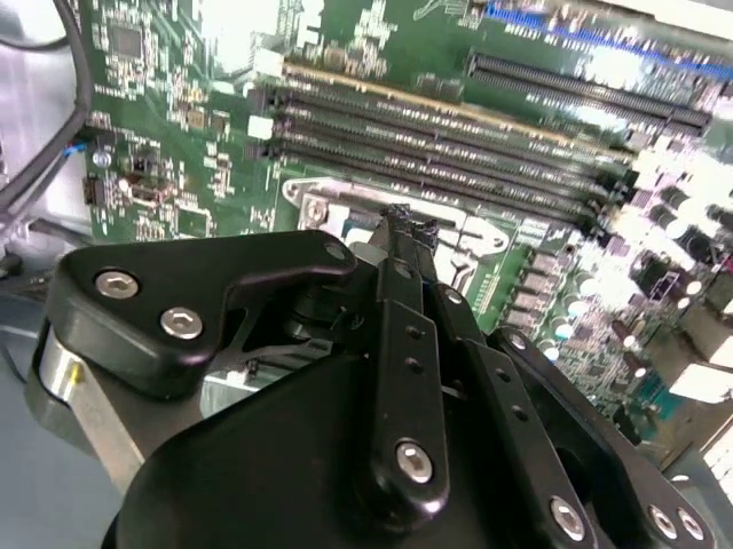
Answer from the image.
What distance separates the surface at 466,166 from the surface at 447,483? 14.7 centimeters
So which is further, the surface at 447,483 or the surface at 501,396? the surface at 501,396
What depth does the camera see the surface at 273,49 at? 17.3 centimeters
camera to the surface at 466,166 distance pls 18.6 centimeters
